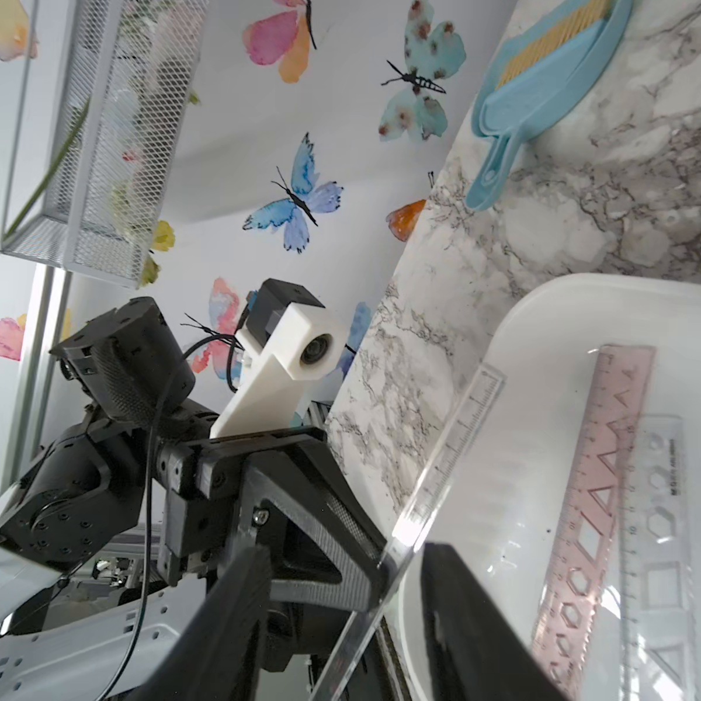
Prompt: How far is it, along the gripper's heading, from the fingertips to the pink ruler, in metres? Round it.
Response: 0.10 m

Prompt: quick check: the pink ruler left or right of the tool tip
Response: right

